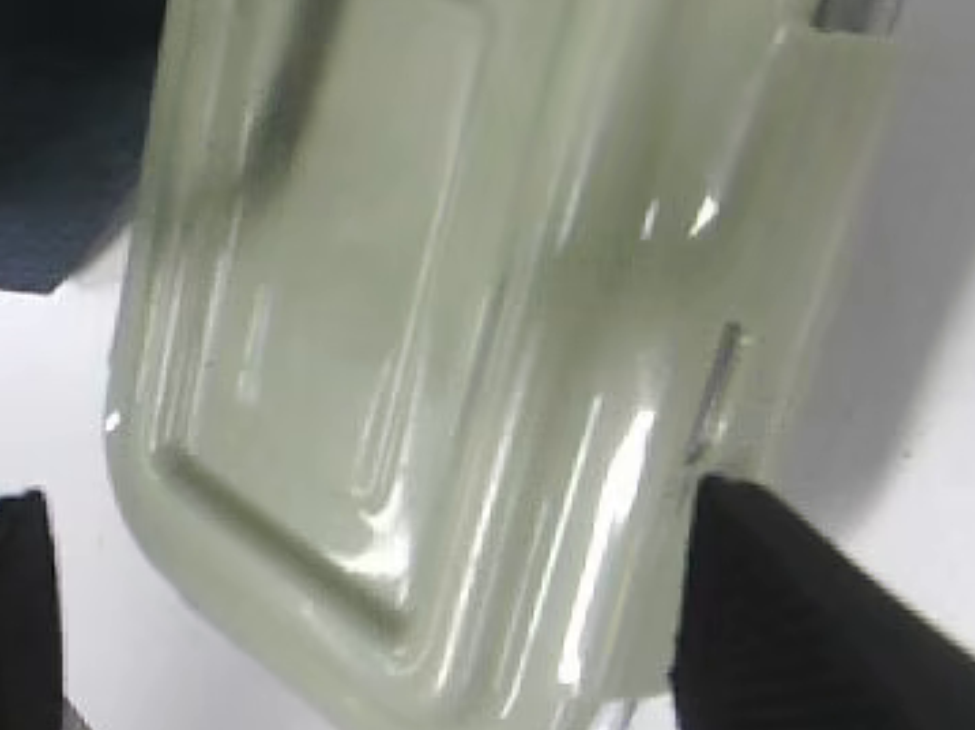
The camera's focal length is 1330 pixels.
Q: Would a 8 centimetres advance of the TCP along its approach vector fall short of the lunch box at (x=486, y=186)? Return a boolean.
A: False
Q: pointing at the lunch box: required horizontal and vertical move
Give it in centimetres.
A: 1.7 centimetres right, 1.5 centimetres up.
